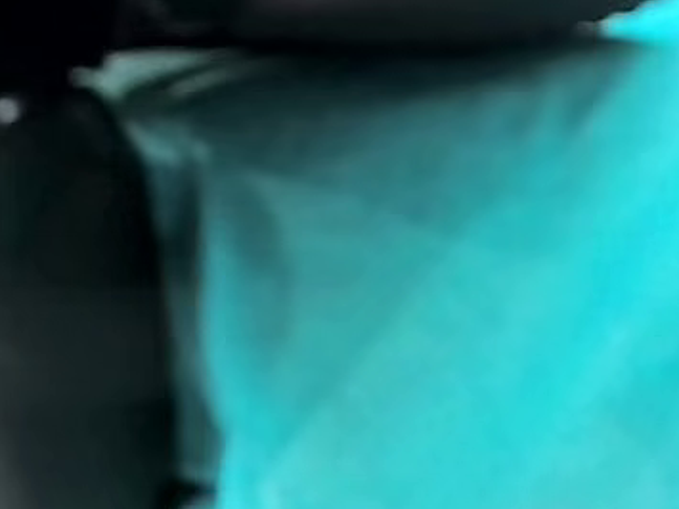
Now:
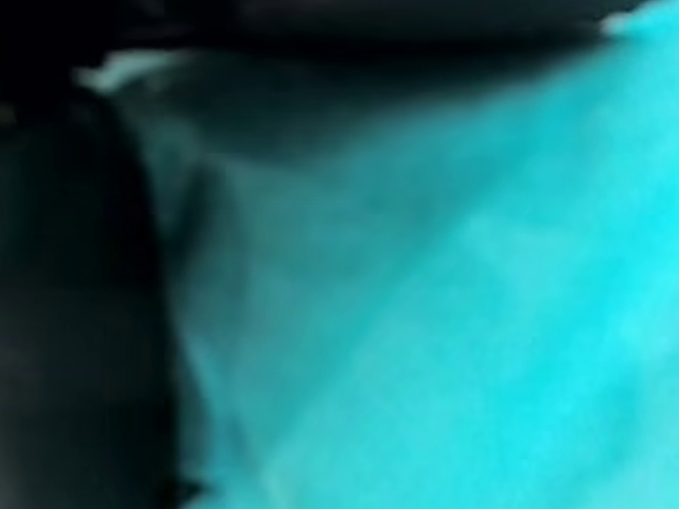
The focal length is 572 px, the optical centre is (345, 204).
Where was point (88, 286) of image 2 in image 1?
on the gripper
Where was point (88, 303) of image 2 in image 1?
on the gripper
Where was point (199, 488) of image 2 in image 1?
moved
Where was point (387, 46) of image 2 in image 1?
on the gripper
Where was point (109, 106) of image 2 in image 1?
on the gripper
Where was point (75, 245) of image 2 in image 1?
on the gripper
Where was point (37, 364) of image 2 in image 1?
on the gripper
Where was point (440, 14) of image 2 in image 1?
on the gripper
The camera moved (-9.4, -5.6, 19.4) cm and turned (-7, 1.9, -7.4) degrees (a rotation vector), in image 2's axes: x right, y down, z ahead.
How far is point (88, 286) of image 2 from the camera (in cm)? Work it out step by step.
In image 1: it moves with the camera, so can't triangulate
Depth by eye ≈ 7.0 cm
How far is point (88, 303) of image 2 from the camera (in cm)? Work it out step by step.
In image 1: it moves with the camera, so can't triangulate
Depth by eye ≈ 7.0 cm
